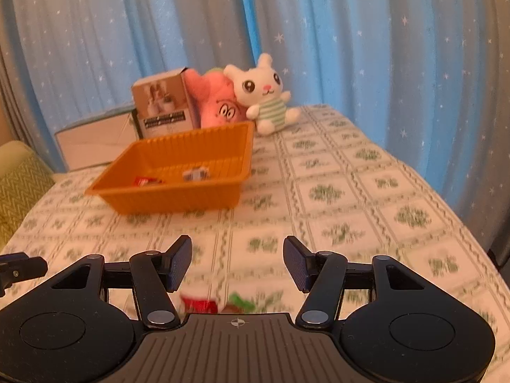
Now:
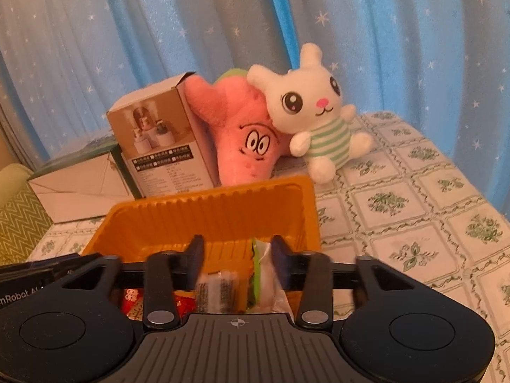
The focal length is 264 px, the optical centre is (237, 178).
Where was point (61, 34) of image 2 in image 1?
[82, 31]
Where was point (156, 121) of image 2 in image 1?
[164, 94]
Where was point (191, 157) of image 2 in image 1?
[184, 119]
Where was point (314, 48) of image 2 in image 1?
[268, 56]
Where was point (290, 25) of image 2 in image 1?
[257, 42]
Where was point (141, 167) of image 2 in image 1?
[149, 125]
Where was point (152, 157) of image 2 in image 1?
[158, 118]
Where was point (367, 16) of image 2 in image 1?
[311, 37]
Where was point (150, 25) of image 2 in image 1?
[158, 34]
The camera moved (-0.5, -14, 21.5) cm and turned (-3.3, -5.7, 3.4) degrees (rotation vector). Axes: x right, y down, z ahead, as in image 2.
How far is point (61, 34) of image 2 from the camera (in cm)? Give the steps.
In image 1: (82, 31)
Lens distortion: too large to triangulate
Depth ≈ 64.4 cm
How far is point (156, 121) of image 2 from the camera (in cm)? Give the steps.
In image 1: (164, 94)
Lens distortion: too large to triangulate
Depth ≈ 38.2 cm
